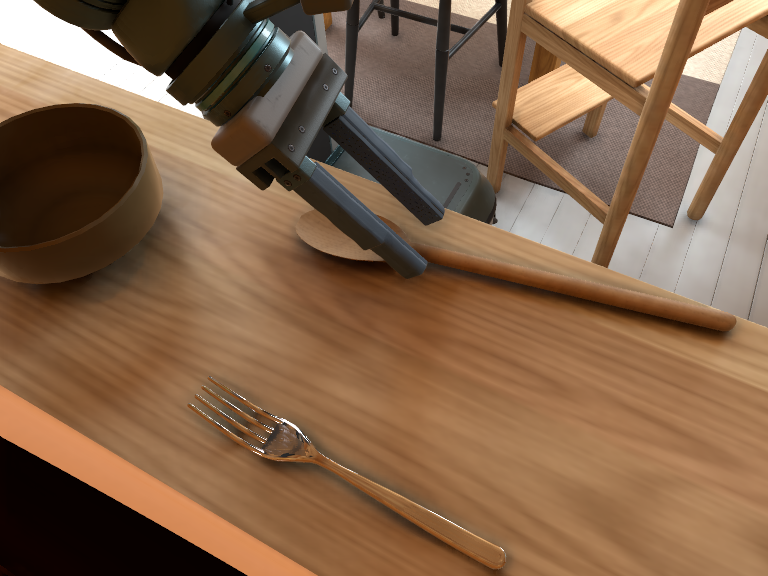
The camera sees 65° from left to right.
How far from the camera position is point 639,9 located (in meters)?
1.155

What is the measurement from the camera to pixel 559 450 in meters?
0.348

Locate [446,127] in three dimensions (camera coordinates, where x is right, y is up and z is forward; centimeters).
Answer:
(18.5, 47.5, 178.3)

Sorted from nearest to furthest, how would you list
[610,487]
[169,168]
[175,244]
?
[610,487] < [175,244] < [169,168]

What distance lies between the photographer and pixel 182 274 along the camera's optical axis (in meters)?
0.426

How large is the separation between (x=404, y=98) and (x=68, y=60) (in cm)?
115.5

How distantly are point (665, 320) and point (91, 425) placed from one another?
367 millimetres

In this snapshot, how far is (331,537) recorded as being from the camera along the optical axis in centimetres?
32.5

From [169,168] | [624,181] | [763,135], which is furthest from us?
[763,135]

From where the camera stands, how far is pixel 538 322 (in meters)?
0.395

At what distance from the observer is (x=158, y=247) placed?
0.440 m

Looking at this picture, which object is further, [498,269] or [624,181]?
[624,181]

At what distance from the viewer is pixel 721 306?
142.0cm

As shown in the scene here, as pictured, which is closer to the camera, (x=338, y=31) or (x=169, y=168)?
(x=169, y=168)

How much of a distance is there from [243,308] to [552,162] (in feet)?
3.666

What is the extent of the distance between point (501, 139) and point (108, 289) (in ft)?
3.983

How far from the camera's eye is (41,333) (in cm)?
40.3

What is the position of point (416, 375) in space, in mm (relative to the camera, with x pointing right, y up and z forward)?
(20, -55, 377)

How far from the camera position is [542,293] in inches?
16.04

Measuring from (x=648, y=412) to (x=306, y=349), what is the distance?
0.698 feet

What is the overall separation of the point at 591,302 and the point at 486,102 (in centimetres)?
155.7

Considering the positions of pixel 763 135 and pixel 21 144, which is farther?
pixel 763 135

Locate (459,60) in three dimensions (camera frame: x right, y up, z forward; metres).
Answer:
(0.245, 0.739, 1.956)
